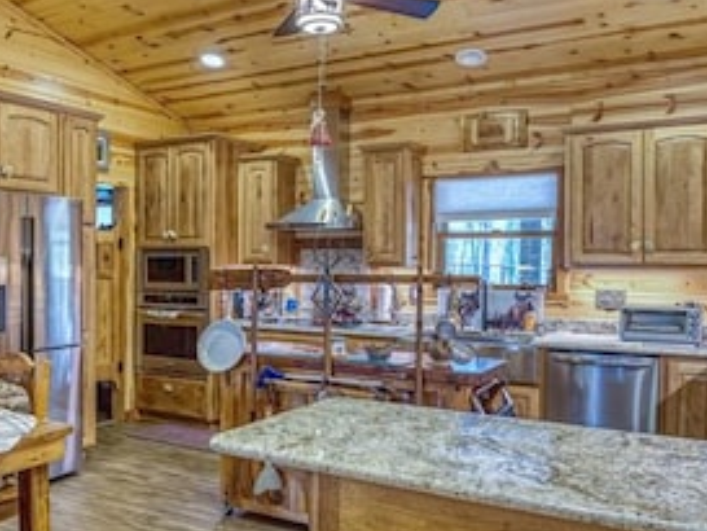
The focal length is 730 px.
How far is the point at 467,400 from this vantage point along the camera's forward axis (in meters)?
3.82

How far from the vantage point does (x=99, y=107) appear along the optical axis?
594 centimetres

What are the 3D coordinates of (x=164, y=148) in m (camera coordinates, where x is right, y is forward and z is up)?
(-1.65, 6.15, 1.00)

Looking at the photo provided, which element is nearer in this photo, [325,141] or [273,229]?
[325,141]

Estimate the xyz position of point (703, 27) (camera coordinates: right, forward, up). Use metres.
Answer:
(2.05, 4.66, 1.42)

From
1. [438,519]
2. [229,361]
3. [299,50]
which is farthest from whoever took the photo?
[299,50]

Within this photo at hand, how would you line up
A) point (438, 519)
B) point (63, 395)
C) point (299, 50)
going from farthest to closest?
point (299, 50), point (63, 395), point (438, 519)

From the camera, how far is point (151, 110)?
6.47 metres

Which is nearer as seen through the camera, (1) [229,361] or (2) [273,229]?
(1) [229,361]

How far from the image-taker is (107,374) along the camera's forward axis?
618cm

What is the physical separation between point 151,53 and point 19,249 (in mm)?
2165

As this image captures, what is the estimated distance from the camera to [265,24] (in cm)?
511

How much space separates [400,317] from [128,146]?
277cm

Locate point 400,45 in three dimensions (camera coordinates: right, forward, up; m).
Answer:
(0.30, 5.30, 1.56)

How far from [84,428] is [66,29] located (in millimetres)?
3034

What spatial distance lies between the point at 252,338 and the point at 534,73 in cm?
300

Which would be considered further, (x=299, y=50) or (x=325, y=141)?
(x=299, y=50)

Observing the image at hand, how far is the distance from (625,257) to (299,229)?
2.38m

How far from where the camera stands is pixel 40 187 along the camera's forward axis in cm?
463

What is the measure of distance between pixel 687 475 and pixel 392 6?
228 cm

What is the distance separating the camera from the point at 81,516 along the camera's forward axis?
390 centimetres

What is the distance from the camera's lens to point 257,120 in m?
6.55

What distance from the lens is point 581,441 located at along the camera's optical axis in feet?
6.23
